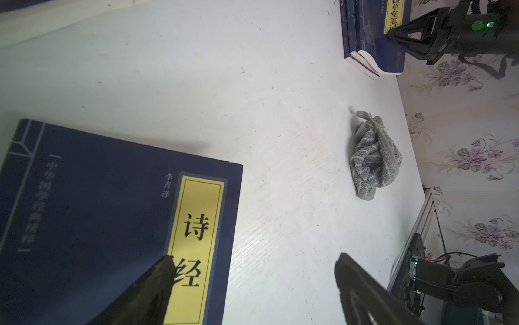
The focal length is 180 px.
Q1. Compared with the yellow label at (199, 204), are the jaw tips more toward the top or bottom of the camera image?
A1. bottom

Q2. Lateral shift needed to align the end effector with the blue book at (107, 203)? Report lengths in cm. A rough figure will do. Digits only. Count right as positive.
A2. -9

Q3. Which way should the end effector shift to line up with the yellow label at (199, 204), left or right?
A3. left

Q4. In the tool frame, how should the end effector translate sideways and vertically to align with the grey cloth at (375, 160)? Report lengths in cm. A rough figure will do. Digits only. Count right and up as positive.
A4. +20, -5

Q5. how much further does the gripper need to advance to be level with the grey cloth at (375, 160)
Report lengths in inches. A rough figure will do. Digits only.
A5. 8

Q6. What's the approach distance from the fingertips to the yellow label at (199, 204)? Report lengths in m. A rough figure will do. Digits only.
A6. 0.04

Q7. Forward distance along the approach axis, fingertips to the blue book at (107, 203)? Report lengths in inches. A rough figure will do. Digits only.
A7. 1

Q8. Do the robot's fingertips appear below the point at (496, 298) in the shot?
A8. no

